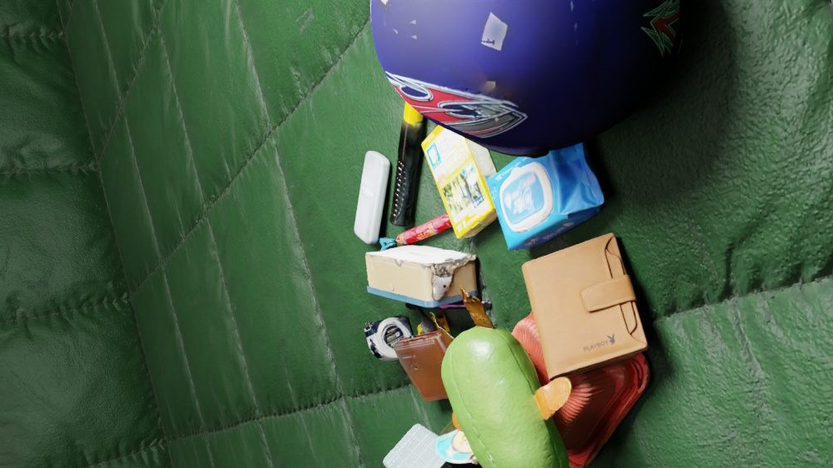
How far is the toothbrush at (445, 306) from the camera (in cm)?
105.9
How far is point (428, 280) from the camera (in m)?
1.006
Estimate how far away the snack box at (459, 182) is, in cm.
95.5
